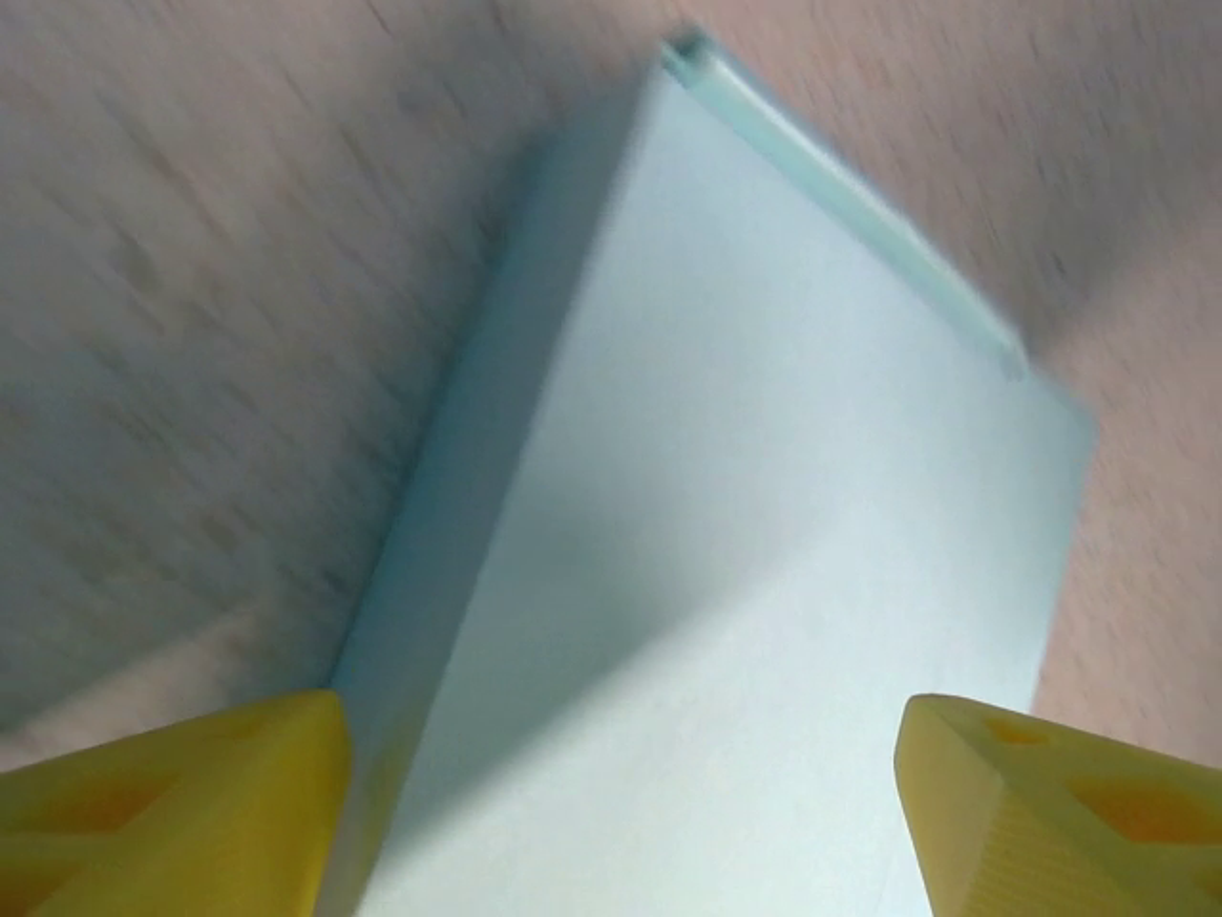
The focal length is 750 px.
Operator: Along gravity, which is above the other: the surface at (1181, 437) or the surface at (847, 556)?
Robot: The surface at (847, 556)
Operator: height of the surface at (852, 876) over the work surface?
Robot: 4.3 centimeters
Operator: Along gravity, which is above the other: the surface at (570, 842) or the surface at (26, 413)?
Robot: The surface at (570, 842)
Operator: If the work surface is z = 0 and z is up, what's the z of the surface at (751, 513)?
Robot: 4.0 centimeters
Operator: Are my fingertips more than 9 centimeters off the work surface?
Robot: No
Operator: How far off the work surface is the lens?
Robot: 12.4 centimeters
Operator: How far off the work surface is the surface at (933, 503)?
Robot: 4.1 centimeters
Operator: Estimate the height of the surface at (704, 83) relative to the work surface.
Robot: 4.1 centimeters
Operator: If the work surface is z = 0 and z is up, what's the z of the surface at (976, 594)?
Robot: 4.2 centimeters
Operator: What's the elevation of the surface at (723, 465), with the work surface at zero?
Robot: 4.0 centimeters
